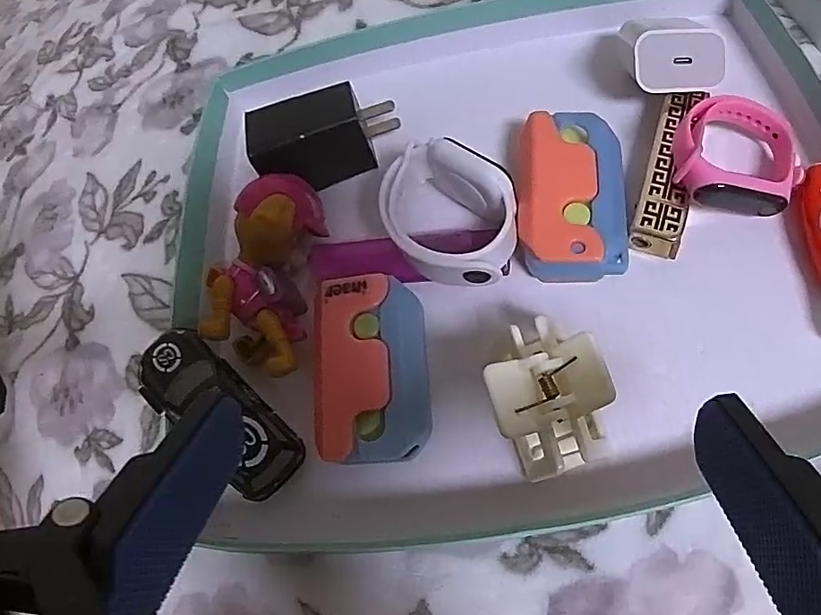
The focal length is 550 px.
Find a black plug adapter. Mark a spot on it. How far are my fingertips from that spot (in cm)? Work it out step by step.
Where the fingertips would meet: at (468, 386), depth ≈ 12.9 cm
Black plug adapter: at (311, 133), depth ≈ 22.3 cm
Forward = object depth - fingertip depth = 22.3 - 12.9 = 9.4 cm
Right of the fingertips ≈ -6.5 cm
Down from the fingertips ≈ -7.9 cm
Total distance = √(forward² + right² + down²) = √(9.4² + (-6.5)² + (-7.9)²) = 13.9 cm
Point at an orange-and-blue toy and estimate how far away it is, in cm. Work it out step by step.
Location: (369, 379)
Edges: (312, 370), (428, 367)
Span in the image = √((428 - 312)² + (370 - 367)²) = 116 px
Actual span ≈ 4.3 cm
Distance from the camera = focal length × actual span / span in the image = 550 × 4.3 / 116 = 20.4 cm
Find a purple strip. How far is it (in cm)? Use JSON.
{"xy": [363, 257], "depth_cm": 22.3}
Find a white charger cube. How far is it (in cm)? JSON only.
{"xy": [669, 51], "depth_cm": 21.3}
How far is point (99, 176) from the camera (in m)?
0.301
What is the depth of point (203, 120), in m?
0.256
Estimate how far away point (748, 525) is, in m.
0.079
